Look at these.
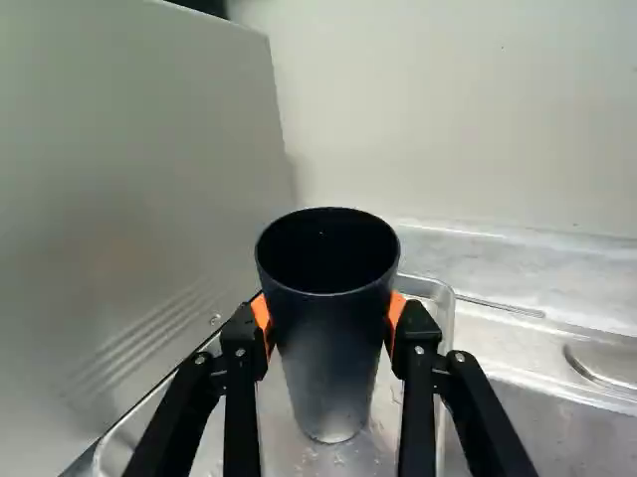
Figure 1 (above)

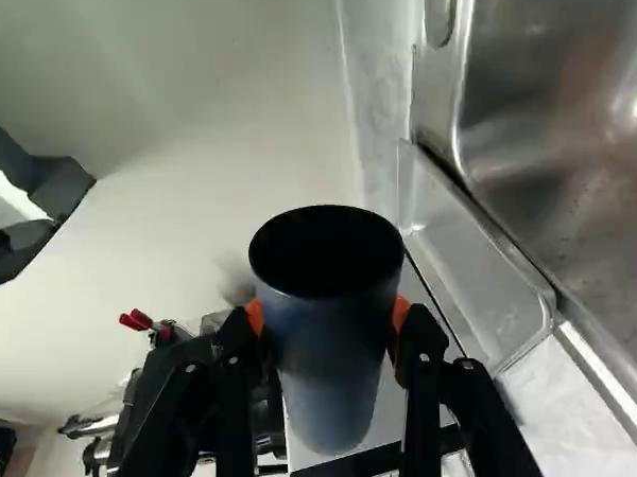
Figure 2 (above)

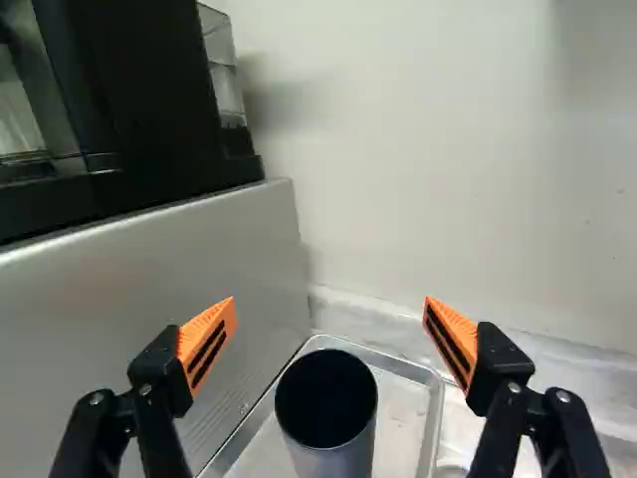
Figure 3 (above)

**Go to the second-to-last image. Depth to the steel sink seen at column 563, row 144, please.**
28.9 cm.

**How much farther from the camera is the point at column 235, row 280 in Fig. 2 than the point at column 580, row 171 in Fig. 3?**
41.6 cm.

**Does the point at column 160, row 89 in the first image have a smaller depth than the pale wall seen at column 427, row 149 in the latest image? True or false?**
True.

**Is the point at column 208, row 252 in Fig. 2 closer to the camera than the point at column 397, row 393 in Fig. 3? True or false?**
False.

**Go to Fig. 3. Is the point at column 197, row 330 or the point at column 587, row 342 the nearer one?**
The point at column 197, row 330.

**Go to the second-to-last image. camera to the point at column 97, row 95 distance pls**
35.4 cm.

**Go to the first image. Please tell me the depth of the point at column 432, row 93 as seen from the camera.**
28.2 cm.

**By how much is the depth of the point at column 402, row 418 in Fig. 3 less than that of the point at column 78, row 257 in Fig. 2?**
20.7 cm.

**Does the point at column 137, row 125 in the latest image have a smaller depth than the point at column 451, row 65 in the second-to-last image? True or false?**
True.

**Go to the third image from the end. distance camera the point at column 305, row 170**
40.3 cm.

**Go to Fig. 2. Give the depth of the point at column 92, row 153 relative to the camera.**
40.3 cm.

